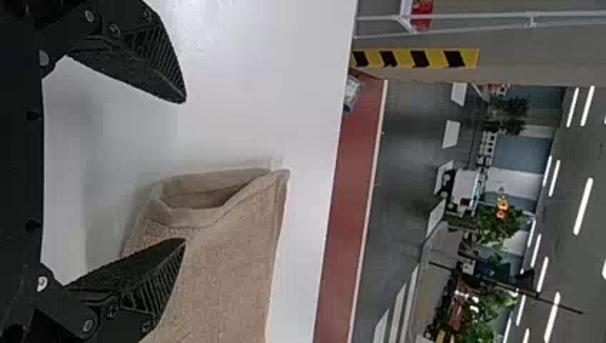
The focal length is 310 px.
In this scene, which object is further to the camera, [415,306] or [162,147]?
[415,306]

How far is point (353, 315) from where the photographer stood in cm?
329.9

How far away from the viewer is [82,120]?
0.635 ft

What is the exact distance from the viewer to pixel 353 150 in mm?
2540

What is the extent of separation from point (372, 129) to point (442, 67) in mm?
1060

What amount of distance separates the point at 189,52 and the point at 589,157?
9241 mm

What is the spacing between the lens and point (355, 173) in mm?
2646

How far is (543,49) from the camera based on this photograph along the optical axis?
1.465 metres

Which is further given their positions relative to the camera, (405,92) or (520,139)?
(520,139)

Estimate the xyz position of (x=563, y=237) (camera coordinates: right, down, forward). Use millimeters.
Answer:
(6300, 1641, 7404)

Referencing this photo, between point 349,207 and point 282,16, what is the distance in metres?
2.450

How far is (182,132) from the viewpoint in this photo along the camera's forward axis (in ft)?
0.825

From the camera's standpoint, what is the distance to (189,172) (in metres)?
0.264

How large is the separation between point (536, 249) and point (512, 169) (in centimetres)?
387.2

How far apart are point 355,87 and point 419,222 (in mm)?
4059

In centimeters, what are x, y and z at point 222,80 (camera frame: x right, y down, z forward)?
(-7.1, -7.9, 27.3)

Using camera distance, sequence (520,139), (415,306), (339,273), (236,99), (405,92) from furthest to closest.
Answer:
1. (520,139)
2. (415,306)
3. (405,92)
4. (339,273)
5. (236,99)

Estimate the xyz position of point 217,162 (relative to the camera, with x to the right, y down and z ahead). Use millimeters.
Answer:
(-79, -7, 287)

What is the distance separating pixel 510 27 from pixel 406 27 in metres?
0.477

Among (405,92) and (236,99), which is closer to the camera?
(236,99)

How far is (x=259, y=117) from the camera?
31.8 centimetres

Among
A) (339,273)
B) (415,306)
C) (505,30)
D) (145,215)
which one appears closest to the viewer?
(145,215)

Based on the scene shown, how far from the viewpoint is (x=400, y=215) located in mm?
4216
